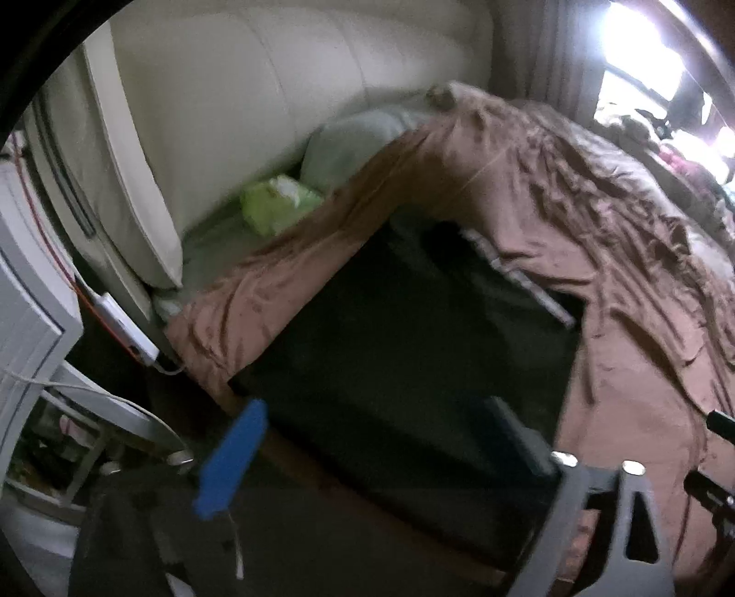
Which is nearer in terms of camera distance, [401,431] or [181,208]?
[401,431]

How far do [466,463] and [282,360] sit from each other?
0.595 feet

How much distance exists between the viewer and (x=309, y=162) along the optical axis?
45.1 centimetres

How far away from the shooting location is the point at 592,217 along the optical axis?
0.451m

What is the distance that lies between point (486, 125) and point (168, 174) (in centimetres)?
56.7

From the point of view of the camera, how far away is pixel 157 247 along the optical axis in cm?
28.5

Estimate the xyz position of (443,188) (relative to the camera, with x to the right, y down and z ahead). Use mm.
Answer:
(108, -188, 370)

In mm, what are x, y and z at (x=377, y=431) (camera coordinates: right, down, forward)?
(6, 89, 208)

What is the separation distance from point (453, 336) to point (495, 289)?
0.089 m

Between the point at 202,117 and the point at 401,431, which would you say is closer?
the point at 401,431

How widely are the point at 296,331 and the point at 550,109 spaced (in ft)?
4.285

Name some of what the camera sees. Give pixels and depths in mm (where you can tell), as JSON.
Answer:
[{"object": "patterned waistband", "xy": [519, 276], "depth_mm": 311}, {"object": "pale pillow", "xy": [349, 143], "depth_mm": 419}, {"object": "bright window", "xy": [645, 52]}, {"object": "white cabinet", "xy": [28, 285]}, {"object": "brown bedspread", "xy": [597, 257], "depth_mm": 388}, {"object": "black garment", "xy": [414, 331], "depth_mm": 267}]

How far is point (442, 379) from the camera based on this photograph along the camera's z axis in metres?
0.237

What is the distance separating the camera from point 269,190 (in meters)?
0.368

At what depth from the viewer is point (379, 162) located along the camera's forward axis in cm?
39.7

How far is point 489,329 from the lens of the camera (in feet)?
0.883

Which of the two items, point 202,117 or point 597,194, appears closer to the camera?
point 202,117

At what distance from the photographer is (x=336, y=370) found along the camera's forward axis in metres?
0.242
